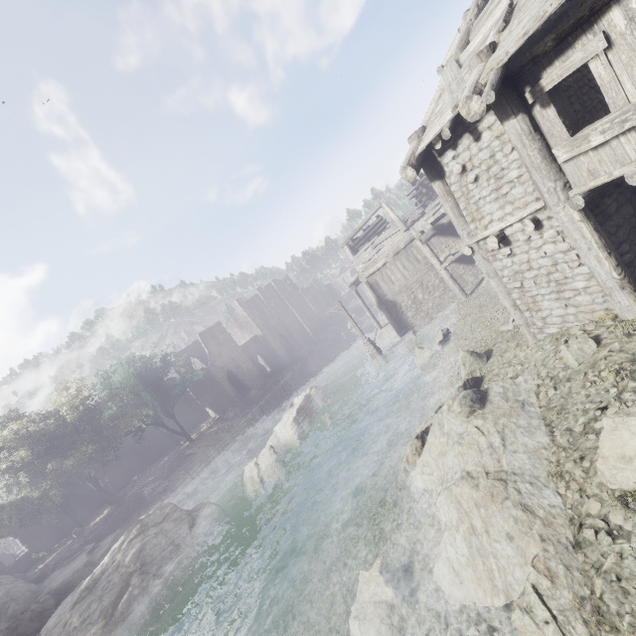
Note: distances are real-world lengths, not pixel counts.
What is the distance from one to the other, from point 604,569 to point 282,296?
5192cm

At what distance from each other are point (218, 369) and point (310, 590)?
32826 millimetres

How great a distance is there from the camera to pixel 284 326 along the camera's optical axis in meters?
51.6

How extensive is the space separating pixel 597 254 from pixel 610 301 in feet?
3.83

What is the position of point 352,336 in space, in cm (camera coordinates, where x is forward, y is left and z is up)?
(4519, -487, -261)

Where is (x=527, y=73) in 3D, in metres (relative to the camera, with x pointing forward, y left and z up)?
(6.10, -4.01, 4.70)

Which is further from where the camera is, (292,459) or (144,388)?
(144,388)

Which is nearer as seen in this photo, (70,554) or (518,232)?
(518,232)

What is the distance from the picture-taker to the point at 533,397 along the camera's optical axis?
7641mm

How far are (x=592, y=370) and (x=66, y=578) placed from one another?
26714 millimetres

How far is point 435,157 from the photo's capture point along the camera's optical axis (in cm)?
873

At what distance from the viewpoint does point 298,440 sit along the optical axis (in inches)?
834

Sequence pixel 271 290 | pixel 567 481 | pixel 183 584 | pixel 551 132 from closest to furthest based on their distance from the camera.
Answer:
pixel 567 481 → pixel 551 132 → pixel 183 584 → pixel 271 290

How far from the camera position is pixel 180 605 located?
13008mm

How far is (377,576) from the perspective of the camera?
702 centimetres

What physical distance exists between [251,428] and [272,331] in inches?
808

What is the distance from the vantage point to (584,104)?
407 inches

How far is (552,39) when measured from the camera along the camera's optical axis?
542 centimetres

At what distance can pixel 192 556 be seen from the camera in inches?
568

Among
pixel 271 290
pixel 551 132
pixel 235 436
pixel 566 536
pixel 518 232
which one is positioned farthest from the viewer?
pixel 271 290

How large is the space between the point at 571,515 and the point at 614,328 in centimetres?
424

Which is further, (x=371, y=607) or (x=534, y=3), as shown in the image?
(x=371, y=607)

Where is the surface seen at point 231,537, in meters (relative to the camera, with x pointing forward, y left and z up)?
(14.74, 4.03, -10.16)
